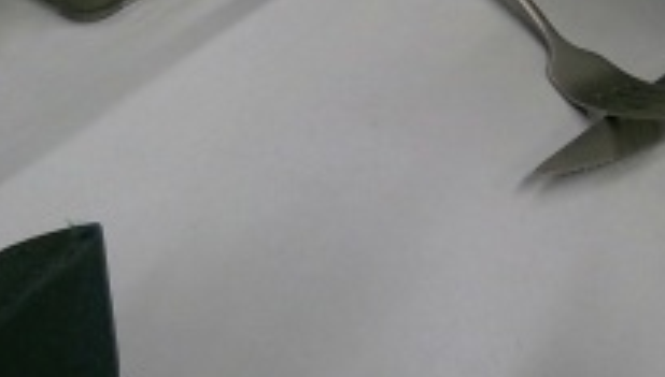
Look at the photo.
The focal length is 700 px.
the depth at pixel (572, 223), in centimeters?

About 18.0 cm from the camera.

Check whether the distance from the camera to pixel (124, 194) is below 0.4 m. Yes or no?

yes

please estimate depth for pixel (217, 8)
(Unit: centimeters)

It's 23.1 cm away.

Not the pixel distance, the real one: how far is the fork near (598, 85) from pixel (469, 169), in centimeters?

Around 5.7 cm, point to point.

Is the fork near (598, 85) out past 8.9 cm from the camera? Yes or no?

yes

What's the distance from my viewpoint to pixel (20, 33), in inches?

Estimated at 8.5 in.

